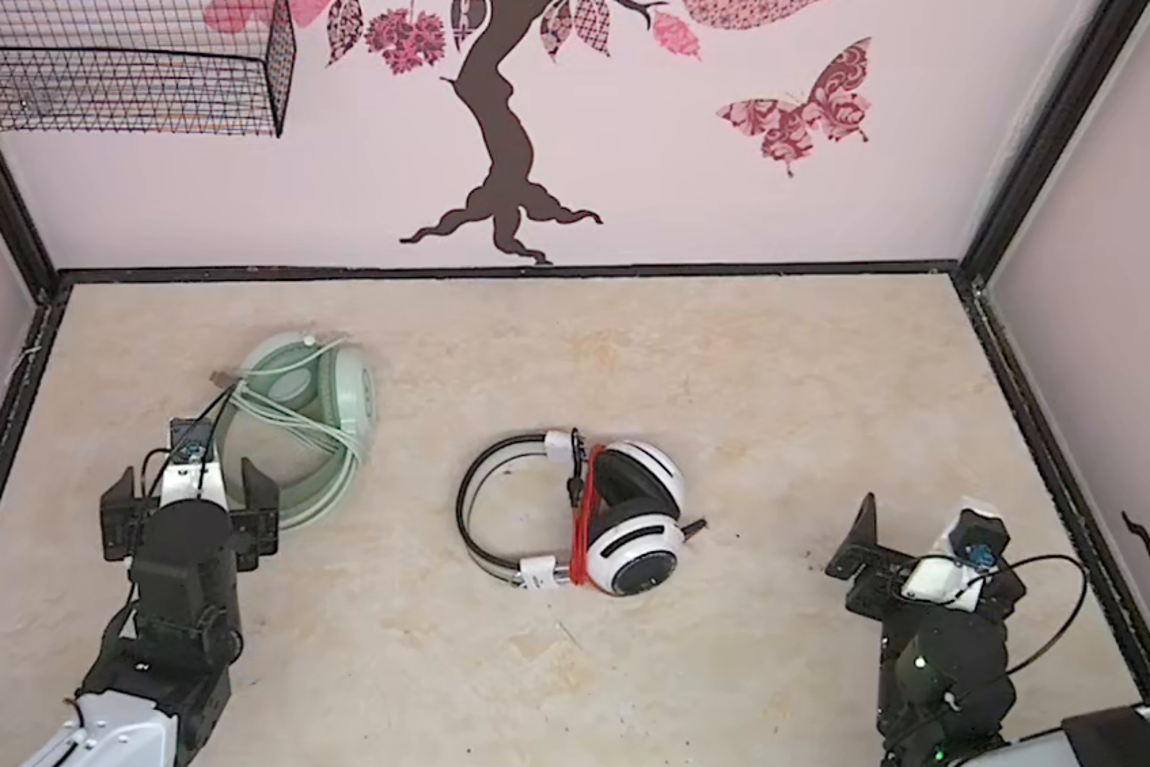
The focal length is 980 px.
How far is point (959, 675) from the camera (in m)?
0.661
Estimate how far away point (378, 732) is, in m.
0.880
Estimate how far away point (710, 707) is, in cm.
89.1
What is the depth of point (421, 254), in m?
1.265
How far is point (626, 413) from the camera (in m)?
1.103
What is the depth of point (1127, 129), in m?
1.062
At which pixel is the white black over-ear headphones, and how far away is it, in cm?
(633, 526), 89.9 cm
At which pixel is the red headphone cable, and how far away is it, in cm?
(587, 482), 95.2 cm
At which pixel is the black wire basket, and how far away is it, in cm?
(178, 26), 95.9 cm
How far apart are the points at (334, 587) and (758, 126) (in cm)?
70.3
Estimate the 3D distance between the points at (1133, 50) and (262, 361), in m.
0.944
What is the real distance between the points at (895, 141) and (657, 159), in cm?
28.1
